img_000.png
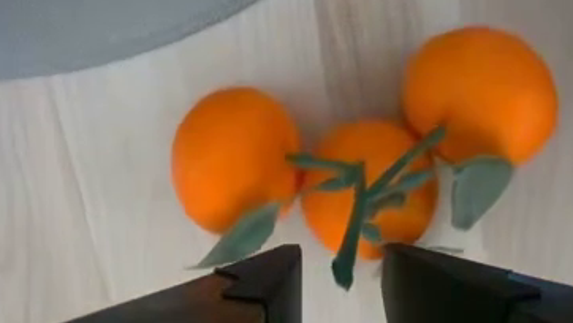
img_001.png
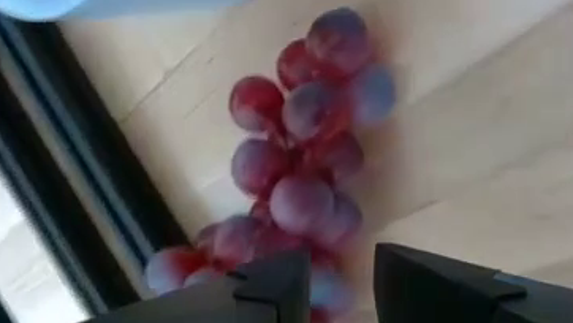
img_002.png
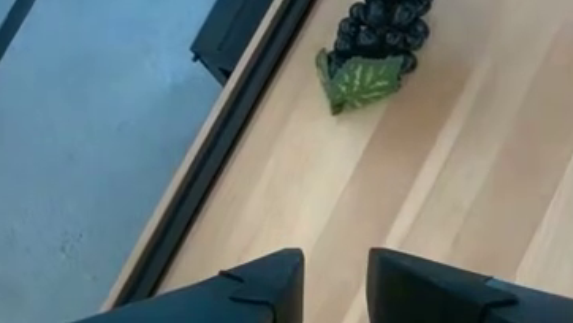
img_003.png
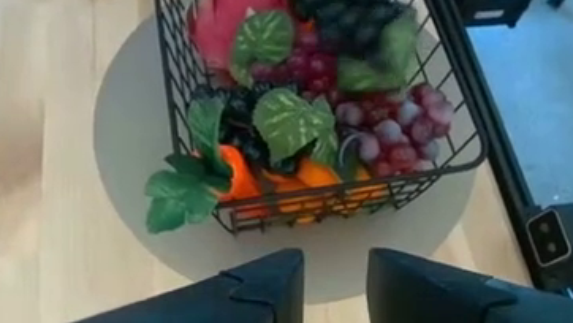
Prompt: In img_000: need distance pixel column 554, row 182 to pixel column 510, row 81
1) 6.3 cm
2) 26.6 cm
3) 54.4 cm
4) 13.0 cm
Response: 1) 6.3 cm

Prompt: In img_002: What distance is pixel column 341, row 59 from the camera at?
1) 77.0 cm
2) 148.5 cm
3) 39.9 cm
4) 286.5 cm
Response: 3) 39.9 cm

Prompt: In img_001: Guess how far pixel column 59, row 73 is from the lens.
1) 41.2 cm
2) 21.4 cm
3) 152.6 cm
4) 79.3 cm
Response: 2) 21.4 cm

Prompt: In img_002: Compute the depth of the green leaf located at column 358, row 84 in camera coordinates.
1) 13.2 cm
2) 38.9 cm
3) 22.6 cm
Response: 2) 38.9 cm

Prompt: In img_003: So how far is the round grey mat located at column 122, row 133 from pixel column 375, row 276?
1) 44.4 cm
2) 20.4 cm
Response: 1) 44.4 cm

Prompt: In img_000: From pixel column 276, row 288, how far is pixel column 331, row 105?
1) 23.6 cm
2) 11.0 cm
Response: 2) 11.0 cm

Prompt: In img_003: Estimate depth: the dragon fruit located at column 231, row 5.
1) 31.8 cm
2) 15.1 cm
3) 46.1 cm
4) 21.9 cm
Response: 3) 46.1 cm

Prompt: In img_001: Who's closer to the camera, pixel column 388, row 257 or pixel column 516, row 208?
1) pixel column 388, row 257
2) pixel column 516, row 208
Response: 1) pixel column 388, row 257

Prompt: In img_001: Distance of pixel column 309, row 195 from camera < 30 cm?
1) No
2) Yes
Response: 2) Yes

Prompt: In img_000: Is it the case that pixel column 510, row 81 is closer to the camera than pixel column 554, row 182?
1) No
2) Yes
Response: 2) Yes

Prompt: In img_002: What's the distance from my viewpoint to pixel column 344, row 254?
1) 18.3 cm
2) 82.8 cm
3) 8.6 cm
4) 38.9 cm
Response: 4) 38.9 cm

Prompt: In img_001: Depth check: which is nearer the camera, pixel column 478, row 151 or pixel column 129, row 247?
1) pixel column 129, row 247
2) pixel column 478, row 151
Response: 2) pixel column 478, row 151

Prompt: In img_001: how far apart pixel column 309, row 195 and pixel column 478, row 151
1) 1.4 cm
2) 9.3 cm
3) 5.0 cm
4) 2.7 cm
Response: 3) 5.0 cm

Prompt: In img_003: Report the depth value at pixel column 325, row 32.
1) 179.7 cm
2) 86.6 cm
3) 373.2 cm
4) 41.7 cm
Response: 4) 41.7 cm

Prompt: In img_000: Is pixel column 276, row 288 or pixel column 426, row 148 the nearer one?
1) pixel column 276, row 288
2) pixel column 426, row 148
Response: 1) pixel column 276, row 288

